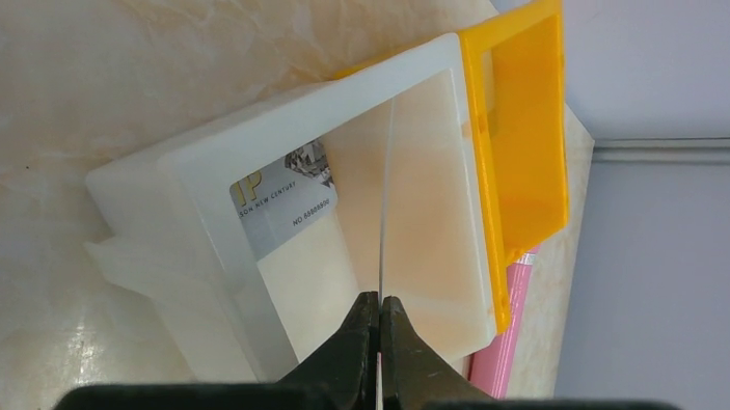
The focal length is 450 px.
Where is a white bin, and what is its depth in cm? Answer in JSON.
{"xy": [249, 311], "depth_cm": 10.3}
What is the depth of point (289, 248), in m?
0.209
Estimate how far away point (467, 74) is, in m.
0.168
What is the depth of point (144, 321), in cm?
16.4
